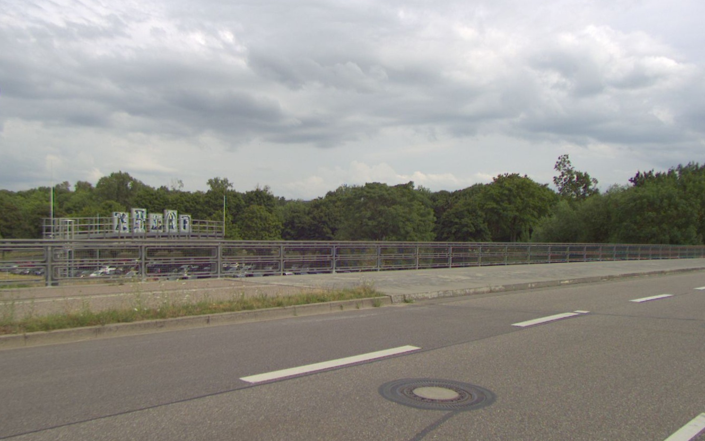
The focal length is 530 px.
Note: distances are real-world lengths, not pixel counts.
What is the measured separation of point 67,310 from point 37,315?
1.42 ft

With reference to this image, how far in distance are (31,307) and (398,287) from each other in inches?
338

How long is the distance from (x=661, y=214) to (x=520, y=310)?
167 feet

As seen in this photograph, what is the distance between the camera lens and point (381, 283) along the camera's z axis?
14.7 meters

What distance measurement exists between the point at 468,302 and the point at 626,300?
398cm

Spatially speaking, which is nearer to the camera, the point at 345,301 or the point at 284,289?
the point at 345,301

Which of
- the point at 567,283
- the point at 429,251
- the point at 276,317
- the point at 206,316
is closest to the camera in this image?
the point at 206,316

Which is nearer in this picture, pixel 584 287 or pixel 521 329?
pixel 521 329

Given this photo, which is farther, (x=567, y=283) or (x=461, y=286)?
(x=567, y=283)

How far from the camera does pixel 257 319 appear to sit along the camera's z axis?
9476 millimetres

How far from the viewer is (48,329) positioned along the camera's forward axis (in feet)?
23.6

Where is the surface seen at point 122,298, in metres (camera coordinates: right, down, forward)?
(-4.59, 1.49, 10.00)

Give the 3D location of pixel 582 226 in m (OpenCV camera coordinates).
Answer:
(27.99, 0.85, 68.77)

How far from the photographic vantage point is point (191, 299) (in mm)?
9382

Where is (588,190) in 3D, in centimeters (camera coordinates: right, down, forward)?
(3252, -398, 7815)

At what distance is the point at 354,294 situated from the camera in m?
12.0

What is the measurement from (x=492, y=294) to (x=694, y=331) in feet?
18.7

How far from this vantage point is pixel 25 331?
699 cm

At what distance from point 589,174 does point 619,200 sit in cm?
1589

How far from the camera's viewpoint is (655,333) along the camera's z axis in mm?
9177

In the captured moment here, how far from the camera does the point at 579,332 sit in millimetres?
9089

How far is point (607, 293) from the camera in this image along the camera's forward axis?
612 inches

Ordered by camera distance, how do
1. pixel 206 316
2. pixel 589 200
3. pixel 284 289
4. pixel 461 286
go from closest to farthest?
pixel 206 316, pixel 284 289, pixel 461 286, pixel 589 200
